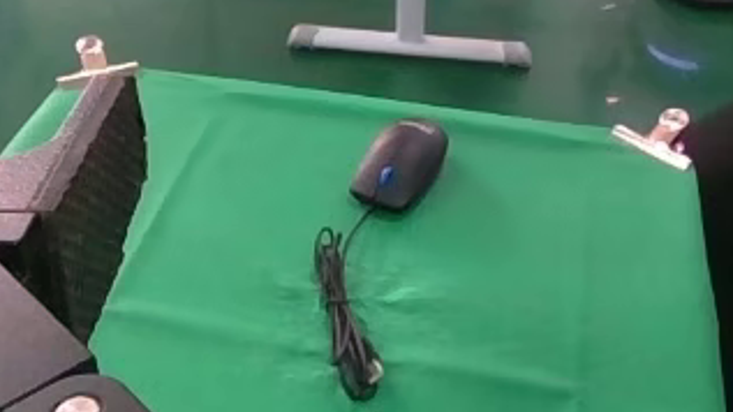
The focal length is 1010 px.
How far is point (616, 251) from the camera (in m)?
0.722
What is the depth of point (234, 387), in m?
0.614
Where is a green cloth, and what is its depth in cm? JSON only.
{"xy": [528, 288], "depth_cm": 69.1}
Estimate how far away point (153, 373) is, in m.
0.618
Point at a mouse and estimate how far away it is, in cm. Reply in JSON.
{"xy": [398, 170], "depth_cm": 75.1}
